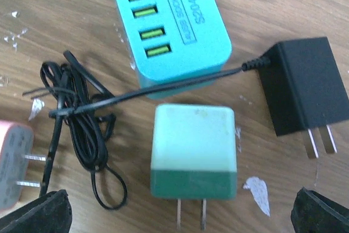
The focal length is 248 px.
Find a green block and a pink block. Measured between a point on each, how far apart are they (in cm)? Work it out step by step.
Green block: pixel (194, 151), depth ≈ 11.5 cm
Pink block: pixel (1, 167), depth ≈ 10.7 cm
Offset in the image plane ≈ 8.6 cm
Depth offset = 11.5 - 10.7 = 0.8 cm
Distance = sqrt(offset in the image plane^2 + depth offset^2) = sqrt(8.6^2 + 0.8^2) = 8.6 cm
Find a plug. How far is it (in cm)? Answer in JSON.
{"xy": [306, 85], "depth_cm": 12.7}
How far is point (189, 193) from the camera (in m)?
0.113
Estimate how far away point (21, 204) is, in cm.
12.8
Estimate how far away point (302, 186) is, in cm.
14.5
